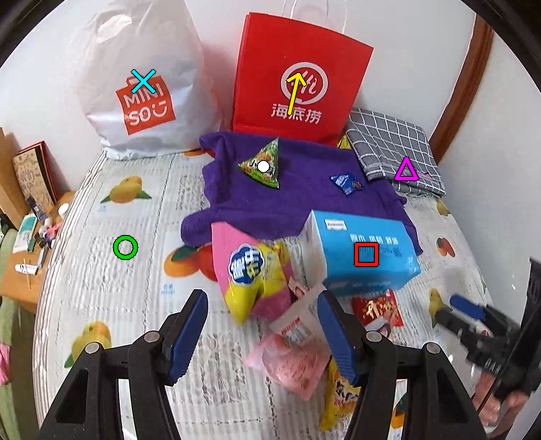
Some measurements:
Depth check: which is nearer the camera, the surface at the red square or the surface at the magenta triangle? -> surface at the red square
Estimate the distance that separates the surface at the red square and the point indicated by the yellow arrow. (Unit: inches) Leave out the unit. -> 12.0
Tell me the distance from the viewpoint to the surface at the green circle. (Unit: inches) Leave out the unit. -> 9.1
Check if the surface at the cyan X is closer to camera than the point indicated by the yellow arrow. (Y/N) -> Y
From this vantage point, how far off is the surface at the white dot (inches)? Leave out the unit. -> 12.9
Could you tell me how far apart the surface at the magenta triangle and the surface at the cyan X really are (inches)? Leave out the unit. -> 21.6
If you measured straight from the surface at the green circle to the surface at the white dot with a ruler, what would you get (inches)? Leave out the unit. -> 9.0
